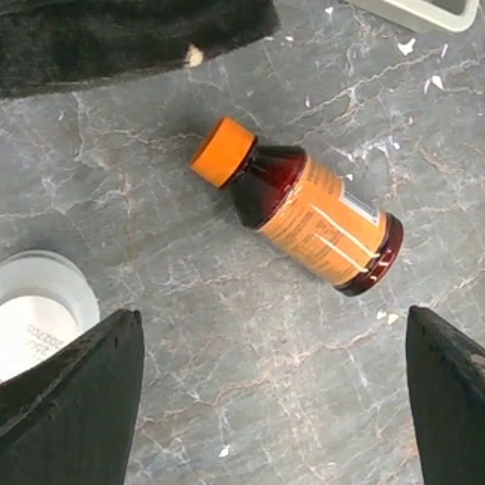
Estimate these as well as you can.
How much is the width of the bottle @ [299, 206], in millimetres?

The bottle @ [299, 206]: about 40 mm.

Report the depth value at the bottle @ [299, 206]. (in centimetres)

The depth is 27.9 cm.

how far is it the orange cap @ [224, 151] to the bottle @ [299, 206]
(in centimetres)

It comes to 4.0 cm.

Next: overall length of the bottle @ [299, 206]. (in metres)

Estimated 0.099 m.

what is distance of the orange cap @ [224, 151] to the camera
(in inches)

Maybe 10.9 in.

